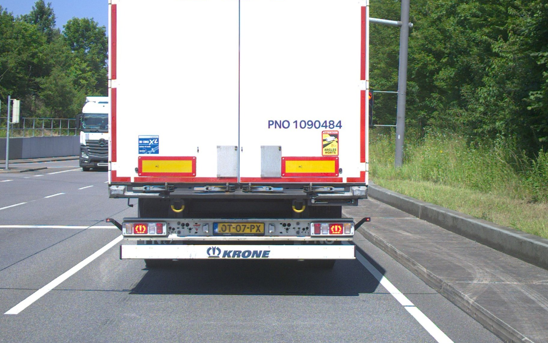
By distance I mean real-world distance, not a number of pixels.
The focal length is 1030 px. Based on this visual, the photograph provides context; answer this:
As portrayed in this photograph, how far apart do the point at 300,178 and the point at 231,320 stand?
1616 millimetres

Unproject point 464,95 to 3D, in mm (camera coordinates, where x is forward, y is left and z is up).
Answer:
(34996, -6474, 2562)

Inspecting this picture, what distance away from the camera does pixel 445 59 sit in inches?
1490

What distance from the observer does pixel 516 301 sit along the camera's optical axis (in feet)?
31.8

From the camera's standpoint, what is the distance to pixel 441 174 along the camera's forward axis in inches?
1164

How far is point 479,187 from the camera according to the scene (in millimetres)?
24290

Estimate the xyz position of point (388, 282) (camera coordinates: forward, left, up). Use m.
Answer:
(11.94, -1.33, -1.28)

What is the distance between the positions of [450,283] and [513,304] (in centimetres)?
143

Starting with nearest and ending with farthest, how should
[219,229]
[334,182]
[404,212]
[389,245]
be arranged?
[334,182], [219,229], [389,245], [404,212]

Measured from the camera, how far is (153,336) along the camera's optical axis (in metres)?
8.41

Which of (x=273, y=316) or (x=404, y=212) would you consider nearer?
(x=273, y=316)

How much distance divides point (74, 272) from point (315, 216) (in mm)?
2966

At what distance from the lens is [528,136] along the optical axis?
22.9m

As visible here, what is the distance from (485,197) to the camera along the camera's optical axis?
22431 millimetres

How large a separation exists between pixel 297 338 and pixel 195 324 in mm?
1082

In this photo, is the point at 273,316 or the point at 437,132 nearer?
the point at 273,316

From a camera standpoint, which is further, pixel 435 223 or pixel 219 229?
pixel 435 223

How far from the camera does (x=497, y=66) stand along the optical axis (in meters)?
29.1

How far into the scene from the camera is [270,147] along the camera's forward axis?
10376 mm

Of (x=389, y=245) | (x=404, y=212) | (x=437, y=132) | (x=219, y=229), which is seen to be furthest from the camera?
(x=437, y=132)

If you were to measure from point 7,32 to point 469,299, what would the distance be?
72534mm

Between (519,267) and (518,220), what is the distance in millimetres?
4652

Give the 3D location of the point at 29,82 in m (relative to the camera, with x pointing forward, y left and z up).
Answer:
(78.52, 18.66, 6.73)
